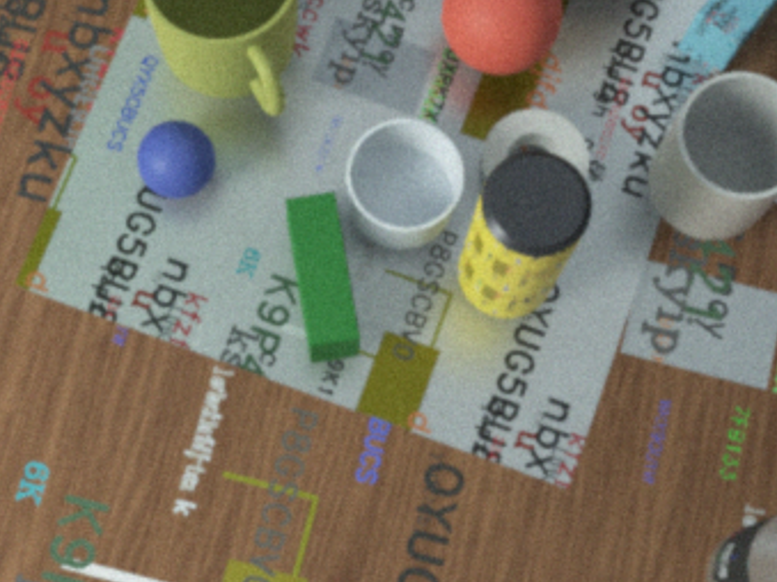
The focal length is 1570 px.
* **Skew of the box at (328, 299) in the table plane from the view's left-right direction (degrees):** 80
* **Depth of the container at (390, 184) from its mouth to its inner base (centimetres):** 3.5
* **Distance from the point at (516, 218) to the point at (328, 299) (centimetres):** 12.6
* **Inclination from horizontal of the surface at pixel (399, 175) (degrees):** 0
